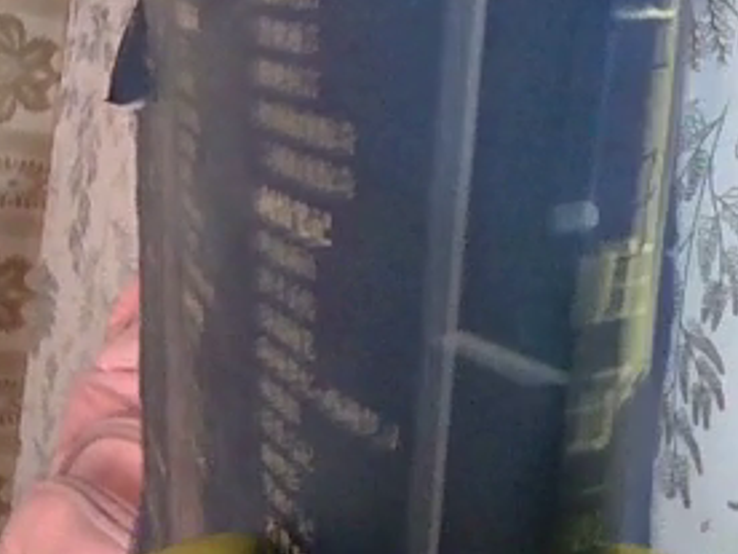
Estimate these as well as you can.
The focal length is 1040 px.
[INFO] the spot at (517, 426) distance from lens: 2.5 inches
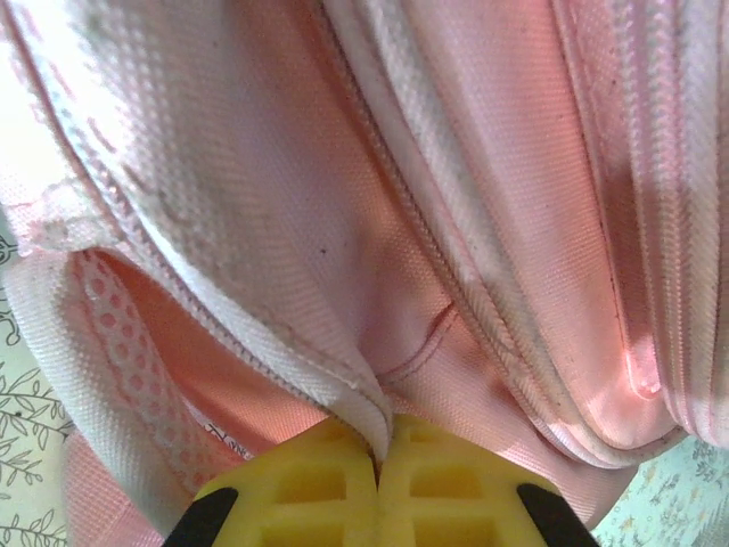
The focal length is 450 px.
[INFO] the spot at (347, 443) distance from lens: 3.0 inches
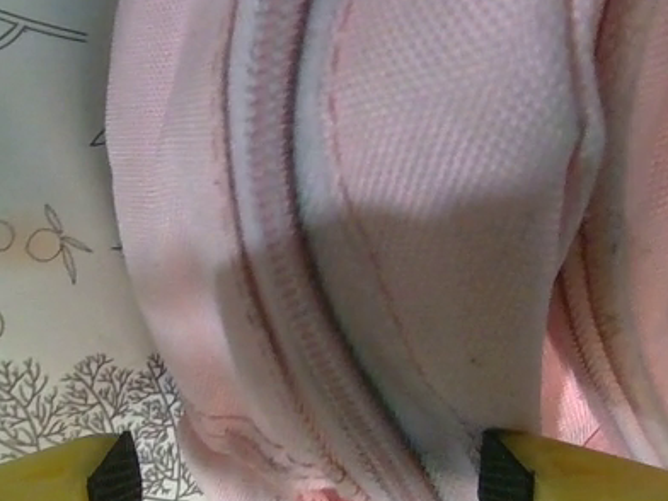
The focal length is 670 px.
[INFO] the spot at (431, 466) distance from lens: 4.2 inches
